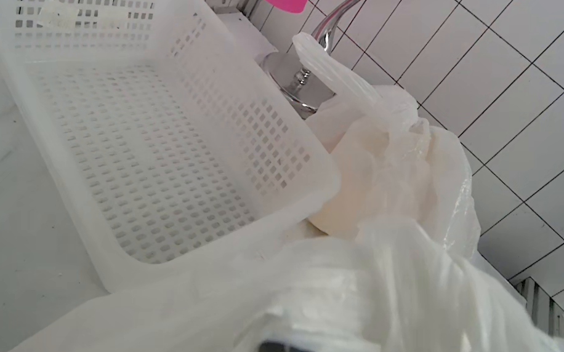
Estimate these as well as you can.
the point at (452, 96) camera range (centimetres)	70
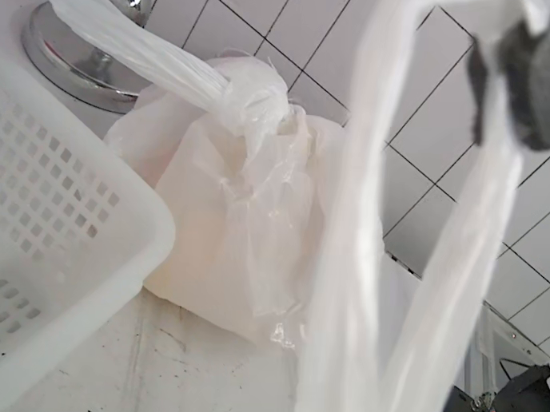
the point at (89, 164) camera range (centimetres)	37
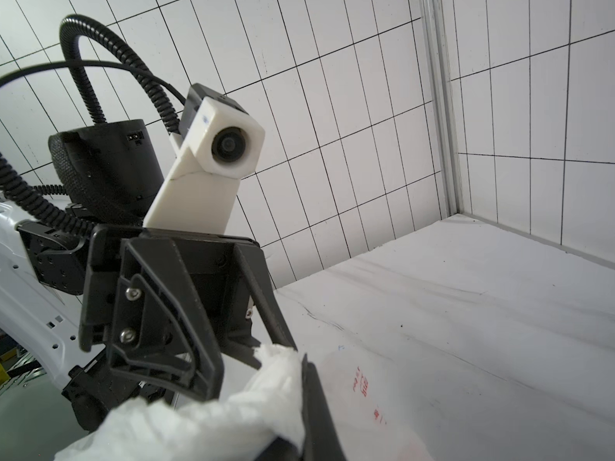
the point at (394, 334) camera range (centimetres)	41
